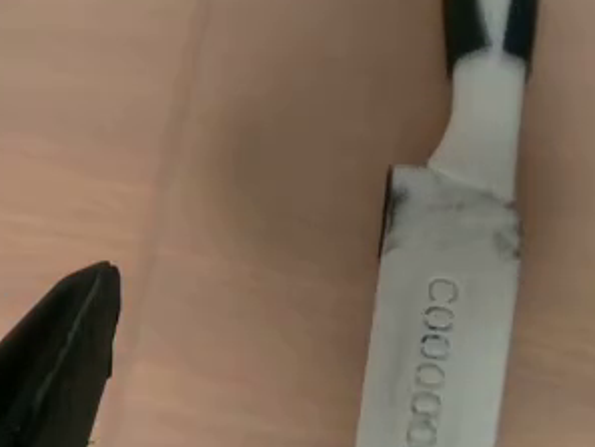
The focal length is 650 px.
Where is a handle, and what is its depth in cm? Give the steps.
Position in the image: (509, 11)
Opposite edges: (449, 64), (527, 70)
Size in pixels = sqrt((527 - 449)^2 + (70 - 64)^2) = 78 px
True size ≈ 2.7 cm
Depth = focal length * true size / size in pixels = 650 * 2.7 / 78 = 22.5 cm
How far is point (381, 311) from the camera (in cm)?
22.0
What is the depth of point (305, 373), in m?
0.228
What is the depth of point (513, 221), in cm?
22.0
